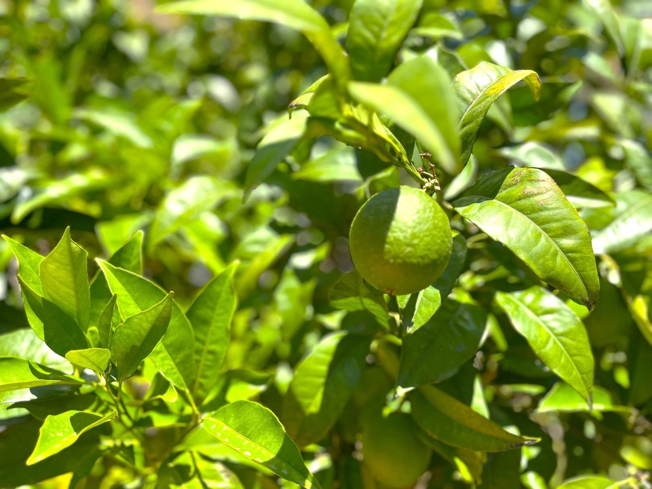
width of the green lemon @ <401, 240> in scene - 0.053 m
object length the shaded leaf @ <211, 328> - 0.087 m
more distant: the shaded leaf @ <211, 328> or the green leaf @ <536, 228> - the shaded leaf
